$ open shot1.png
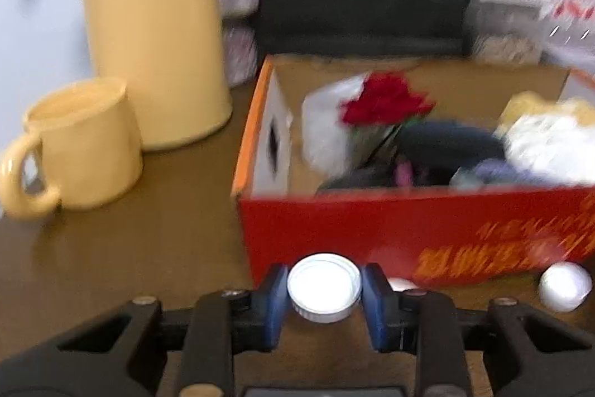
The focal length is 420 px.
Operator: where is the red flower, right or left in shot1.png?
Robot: right
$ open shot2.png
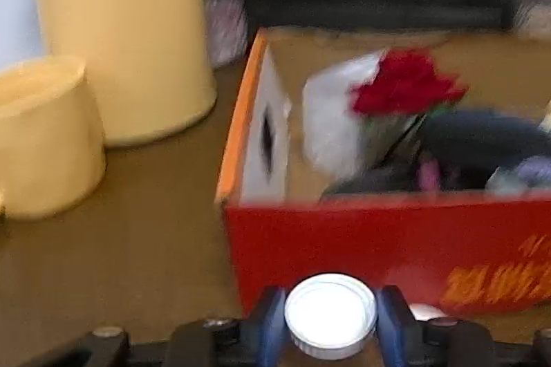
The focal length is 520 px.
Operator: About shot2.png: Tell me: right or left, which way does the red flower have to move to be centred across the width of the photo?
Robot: left
